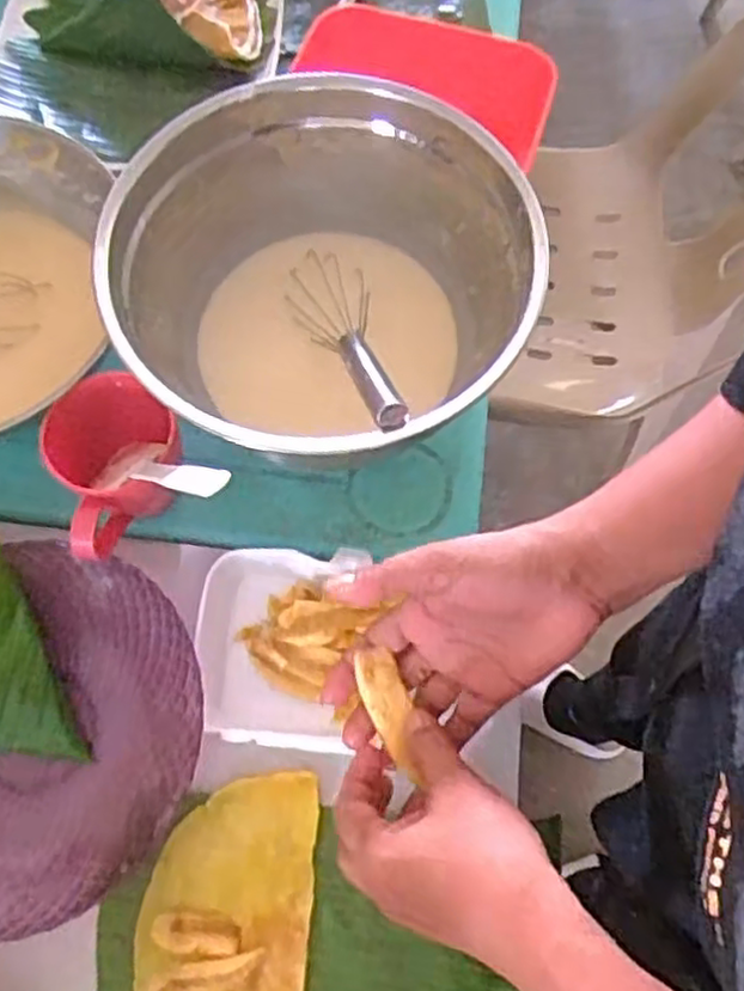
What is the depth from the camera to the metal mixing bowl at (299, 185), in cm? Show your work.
Edge pixels: (93, 264), (550, 264)
Real size across the view ≈ 28.5 cm
Apparent size = 550 - 93 = 457 px
Focal length ≈ 830 px
Distance = focal length · real size / apparent size = 830 · 28.5 / 457 = 51.8 cm
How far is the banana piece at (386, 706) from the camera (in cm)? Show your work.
Edge pixels: (358, 648), (419, 782)
Real size across the view ≈ 7.6 cm
Apparent size = √((419 - 358)² + (782 - 648)²) = 147 px
Distance = focal length · real size / apparent size = 830 · 7.6 / 147 = 42.9 cm
